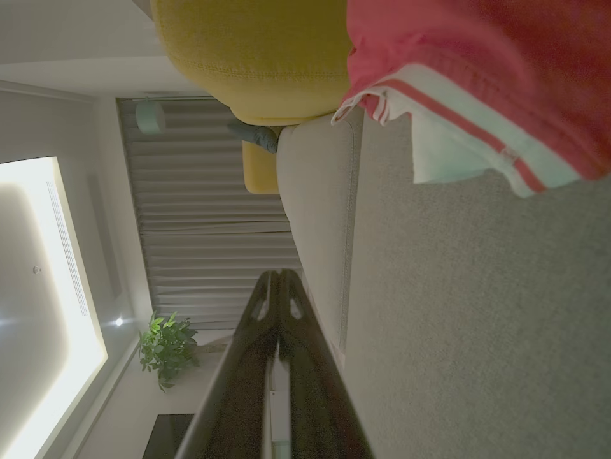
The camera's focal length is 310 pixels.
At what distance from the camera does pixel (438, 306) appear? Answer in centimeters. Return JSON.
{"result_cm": 21.6}

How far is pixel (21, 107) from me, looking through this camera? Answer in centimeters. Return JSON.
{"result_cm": 219.4}

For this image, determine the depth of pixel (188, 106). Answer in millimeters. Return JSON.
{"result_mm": 3320}

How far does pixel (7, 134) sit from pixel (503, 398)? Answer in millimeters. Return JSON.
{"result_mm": 3017}

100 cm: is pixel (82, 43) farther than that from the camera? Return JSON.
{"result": true}

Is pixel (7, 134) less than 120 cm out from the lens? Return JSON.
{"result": false}

